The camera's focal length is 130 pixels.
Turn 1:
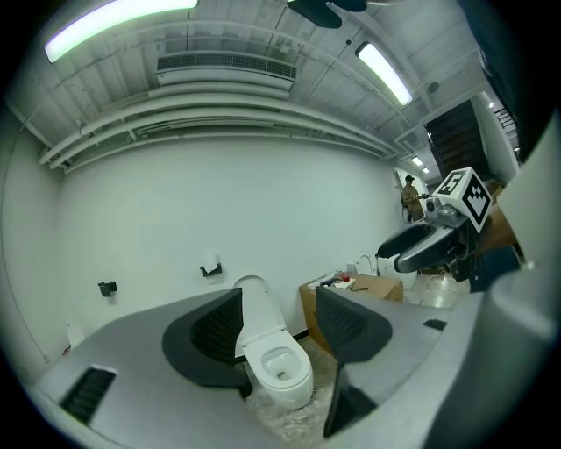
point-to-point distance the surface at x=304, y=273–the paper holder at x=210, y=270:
0.99 m.
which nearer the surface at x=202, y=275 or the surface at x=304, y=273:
The surface at x=202, y=275.
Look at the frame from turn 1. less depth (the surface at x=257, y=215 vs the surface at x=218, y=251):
The surface at x=218, y=251.
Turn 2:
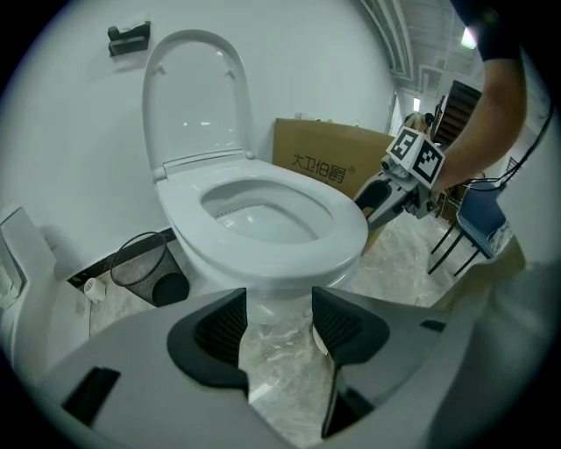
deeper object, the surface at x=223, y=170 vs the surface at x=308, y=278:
The surface at x=223, y=170.
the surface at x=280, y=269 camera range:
0.12 m.
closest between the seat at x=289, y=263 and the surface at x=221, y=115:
The seat at x=289, y=263.
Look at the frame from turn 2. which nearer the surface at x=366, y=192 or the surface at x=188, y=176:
The surface at x=366, y=192.
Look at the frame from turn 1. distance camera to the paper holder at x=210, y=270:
1.01 m.
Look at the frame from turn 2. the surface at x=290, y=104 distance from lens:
0.76 m.
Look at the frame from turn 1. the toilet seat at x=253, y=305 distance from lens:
0.99 m.
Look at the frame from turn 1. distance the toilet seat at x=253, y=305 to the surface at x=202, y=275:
0.54 m.
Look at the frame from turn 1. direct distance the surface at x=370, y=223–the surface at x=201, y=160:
2.73 m.
